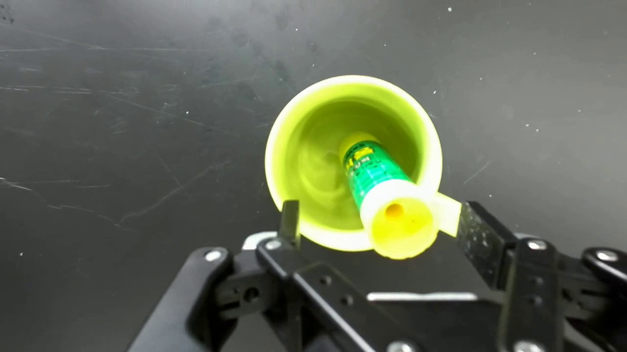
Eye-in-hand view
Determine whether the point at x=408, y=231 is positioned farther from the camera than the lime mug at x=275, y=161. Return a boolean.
False
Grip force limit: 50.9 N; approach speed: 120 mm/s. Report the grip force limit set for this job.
50.9 N
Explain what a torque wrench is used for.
It tightens a bolt or nut to a specific torque.
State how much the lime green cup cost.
Can't tell from the photo.
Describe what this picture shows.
A black robotic gripper is over a dark, scratched surface, next to a lime green cup with a small green tube-like object with a pale yellow end leaning in it.
